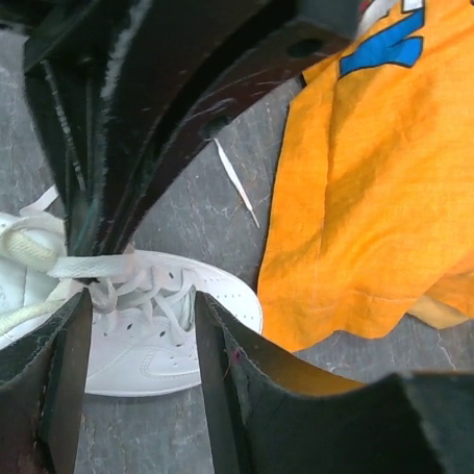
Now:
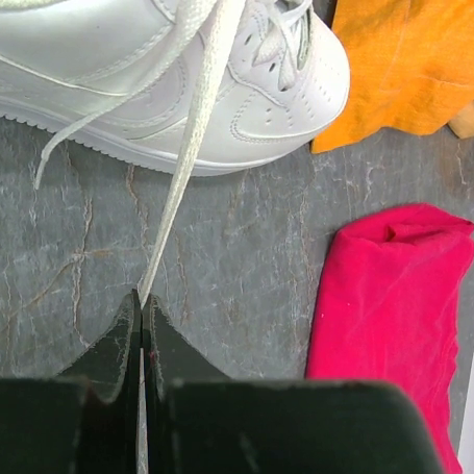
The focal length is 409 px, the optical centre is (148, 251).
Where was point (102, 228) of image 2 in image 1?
hidden
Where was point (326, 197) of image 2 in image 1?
hidden
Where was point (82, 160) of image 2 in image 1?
hidden
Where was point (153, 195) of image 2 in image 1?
[100, 413]
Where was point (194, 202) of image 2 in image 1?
[140, 416]
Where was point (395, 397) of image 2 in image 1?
on the gripper
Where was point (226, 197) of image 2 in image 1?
[172, 409]
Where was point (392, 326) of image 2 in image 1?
out of view
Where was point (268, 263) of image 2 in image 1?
hidden
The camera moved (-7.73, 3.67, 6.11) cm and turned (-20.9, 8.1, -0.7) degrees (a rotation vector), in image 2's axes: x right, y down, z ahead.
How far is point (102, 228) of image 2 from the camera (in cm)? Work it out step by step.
In image 1: hidden, so can't triangulate
Depth by eye: about 21.7 cm
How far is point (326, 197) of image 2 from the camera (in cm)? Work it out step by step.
In image 1: hidden, so can't triangulate
Depth by eye: about 31.9 cm
